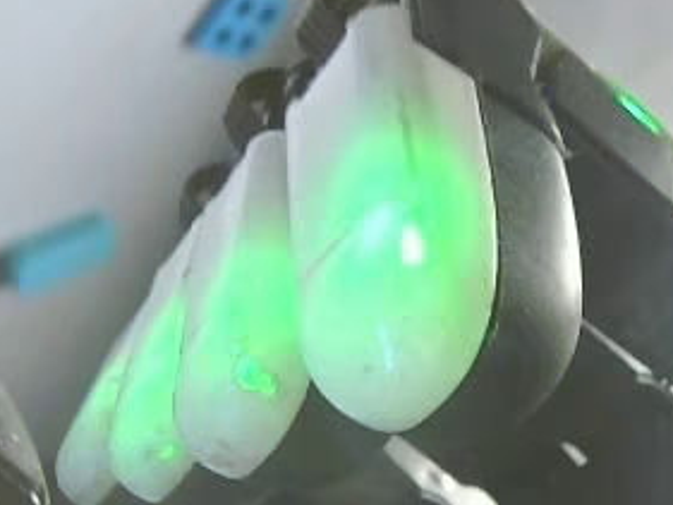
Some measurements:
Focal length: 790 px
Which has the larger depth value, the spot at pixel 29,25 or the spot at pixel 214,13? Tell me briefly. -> The spot at pixel 214,13 is the more distant one.
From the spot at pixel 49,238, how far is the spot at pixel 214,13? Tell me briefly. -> Roughly 6.4 inches in a straight line.
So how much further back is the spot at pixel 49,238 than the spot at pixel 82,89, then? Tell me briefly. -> Approximately 3.0 inches.
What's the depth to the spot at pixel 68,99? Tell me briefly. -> 16.5 inches or so.
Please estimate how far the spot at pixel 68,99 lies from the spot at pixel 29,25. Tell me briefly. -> Best guess: 2.1 inches.
